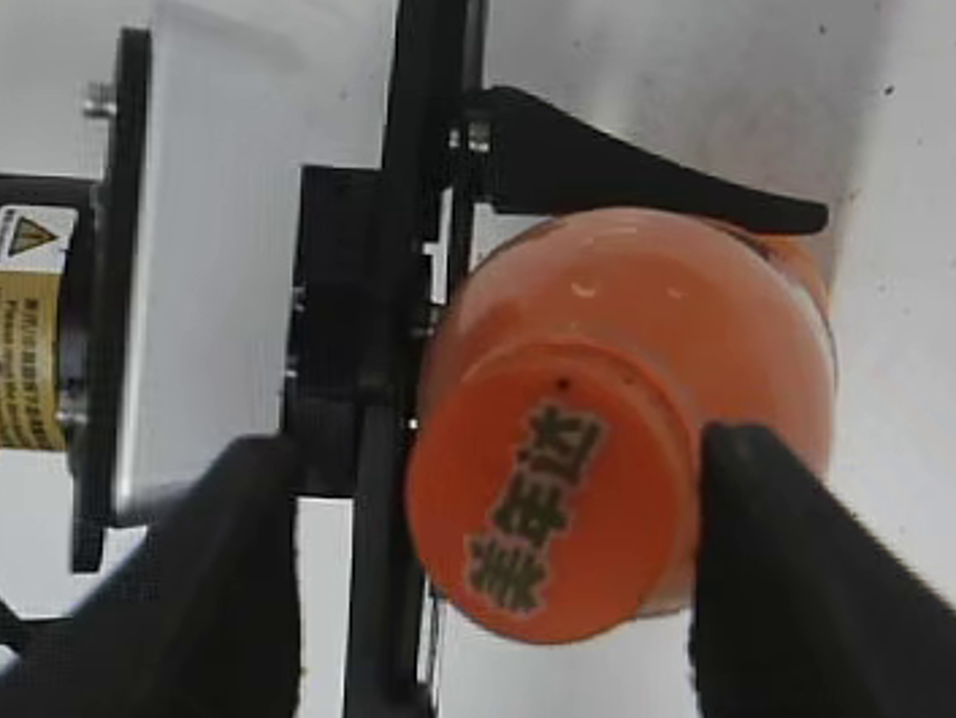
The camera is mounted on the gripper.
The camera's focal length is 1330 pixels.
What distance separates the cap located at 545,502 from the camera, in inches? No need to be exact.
Approx. 5 inches
